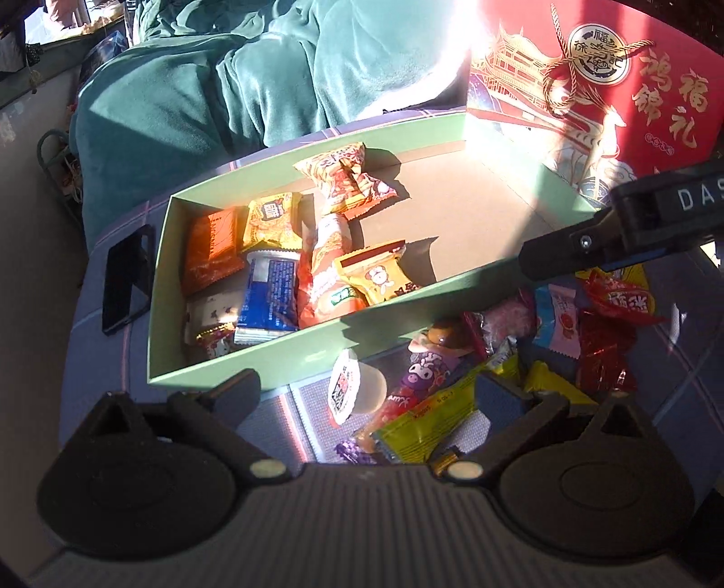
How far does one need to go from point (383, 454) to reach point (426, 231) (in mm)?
210

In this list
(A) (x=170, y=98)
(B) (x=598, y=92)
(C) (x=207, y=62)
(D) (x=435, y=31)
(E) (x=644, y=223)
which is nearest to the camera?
(E) (x=644, y=223)

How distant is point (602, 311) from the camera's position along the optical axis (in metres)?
0.212

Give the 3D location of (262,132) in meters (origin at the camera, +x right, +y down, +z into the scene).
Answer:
(-0.198, -0.302, 0.575)

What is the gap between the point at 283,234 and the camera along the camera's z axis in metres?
0.311

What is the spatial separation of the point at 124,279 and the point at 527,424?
0.412 meters

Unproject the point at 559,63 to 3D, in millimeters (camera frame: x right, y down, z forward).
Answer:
(216, -253, 264)

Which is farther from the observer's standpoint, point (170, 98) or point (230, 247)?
point (170, 98)

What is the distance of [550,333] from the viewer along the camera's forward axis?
0.217 meters

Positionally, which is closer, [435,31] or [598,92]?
[598,92]

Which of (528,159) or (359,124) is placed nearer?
(528,159)

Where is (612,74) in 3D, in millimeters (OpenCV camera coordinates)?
(261, -228, 227)

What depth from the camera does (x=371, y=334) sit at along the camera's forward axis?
0.221 m

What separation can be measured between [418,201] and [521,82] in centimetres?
20.5

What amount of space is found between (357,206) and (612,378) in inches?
10.95

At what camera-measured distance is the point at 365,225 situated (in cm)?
33.3

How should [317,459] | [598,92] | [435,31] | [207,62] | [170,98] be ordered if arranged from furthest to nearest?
[207,62] → [170,98] → [435,31] → [598,92] → [317,459]

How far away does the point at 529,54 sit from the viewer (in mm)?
284

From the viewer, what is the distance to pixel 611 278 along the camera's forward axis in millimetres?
238

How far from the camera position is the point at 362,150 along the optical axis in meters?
0.334

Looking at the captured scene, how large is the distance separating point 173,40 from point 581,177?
3.046 ft

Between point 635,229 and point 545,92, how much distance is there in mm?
342

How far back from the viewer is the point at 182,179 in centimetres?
45.5
